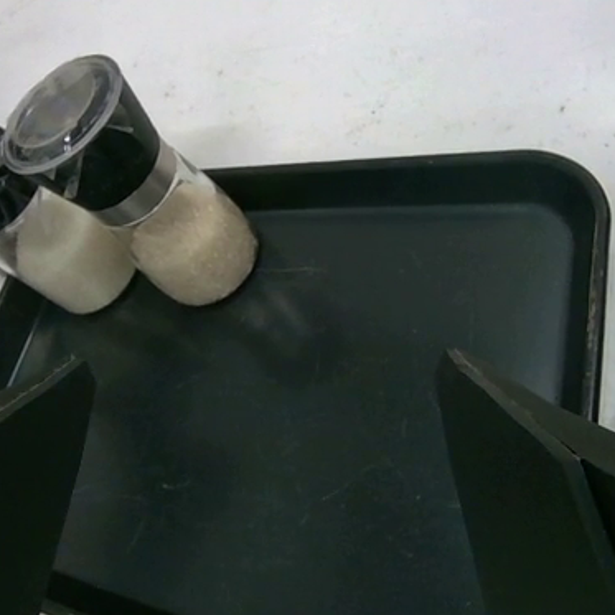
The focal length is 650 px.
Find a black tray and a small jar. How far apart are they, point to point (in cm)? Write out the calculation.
Black tray: pixel (266, 513), depth ≈ 28.8 cm
Small jar: pixel (81, 137), depth ≈ 25.8 cm
Difference in the image plane ≈ 17.6 cm
Depth difference = 28.8 − 25.8 = 3.0 cm
Straight-line distance = √(difference in the image plane² + depth difference²) = √(17.6² + 3.0²) = 17.9 cm
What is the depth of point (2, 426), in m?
0.10
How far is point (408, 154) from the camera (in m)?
0.35
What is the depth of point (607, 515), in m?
0.07
